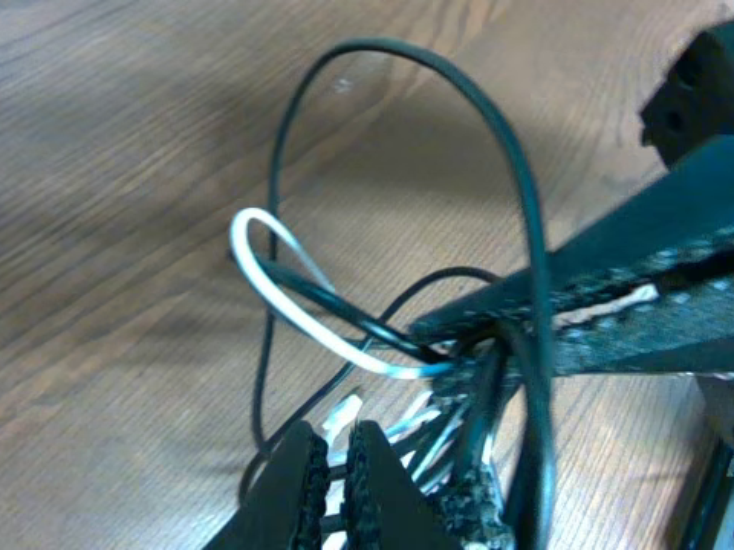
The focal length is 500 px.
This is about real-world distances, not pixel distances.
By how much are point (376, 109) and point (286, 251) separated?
154 mm

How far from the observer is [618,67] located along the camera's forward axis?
55.0 cm

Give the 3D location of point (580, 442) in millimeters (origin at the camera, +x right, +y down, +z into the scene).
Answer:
(160, 126, 383)

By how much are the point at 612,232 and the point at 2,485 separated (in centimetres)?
30.7

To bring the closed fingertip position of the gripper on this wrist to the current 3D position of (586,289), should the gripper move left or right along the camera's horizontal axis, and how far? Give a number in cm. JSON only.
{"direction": "right", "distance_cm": 5.2}

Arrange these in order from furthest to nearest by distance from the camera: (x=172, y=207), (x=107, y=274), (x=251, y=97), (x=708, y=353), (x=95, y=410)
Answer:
(x=251, y=97)
(x=172, y=207)
(x=107, y=274)
(x=95, y=410)
(x=708, y=353)

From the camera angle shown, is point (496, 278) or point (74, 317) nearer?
point (74, 317)

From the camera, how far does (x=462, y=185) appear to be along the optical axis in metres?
0.422

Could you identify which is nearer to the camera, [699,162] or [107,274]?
[699,162]

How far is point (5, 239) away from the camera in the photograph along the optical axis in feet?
0.938

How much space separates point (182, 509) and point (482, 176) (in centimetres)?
33.7

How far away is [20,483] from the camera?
252 millimetres

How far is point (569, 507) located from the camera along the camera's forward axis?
361 millimetres

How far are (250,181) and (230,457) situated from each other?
0.188 m

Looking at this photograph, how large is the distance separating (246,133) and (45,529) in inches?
10.97

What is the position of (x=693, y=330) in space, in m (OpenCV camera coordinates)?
(0.062, 0.011, 0.097)

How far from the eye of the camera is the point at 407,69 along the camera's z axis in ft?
1.451

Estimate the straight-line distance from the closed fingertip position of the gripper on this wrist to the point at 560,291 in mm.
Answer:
58

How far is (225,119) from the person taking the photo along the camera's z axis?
363 millimetres

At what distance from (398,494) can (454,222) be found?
0.355 m

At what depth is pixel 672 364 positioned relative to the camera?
9.9cm

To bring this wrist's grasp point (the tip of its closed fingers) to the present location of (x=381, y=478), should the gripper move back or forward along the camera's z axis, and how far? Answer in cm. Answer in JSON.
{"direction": "back", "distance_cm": 2.5}

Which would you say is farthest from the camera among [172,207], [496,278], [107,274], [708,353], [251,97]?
[496,278]

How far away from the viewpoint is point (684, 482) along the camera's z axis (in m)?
0.404

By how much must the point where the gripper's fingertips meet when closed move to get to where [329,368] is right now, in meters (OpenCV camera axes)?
(-0.019, 0.029, 0.237)

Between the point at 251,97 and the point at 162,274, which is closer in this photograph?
the point at 162,274

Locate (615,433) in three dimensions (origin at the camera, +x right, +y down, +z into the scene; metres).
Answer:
(0.193, 0.123, 0.396)
